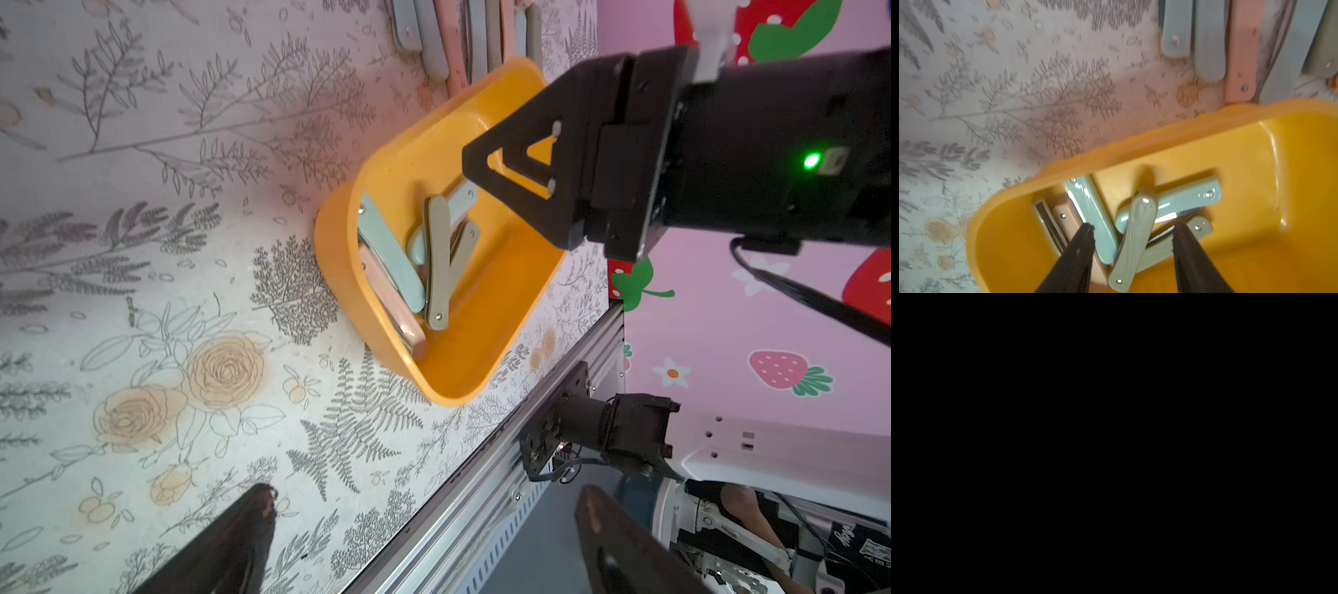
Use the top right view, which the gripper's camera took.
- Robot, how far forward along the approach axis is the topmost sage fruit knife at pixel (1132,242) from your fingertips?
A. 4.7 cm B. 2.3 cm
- A.
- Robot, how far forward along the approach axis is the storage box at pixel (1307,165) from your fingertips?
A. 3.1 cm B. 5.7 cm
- B.
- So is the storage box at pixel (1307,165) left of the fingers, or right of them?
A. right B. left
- A.
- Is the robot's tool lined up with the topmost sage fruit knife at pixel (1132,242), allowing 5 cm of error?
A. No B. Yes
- A.
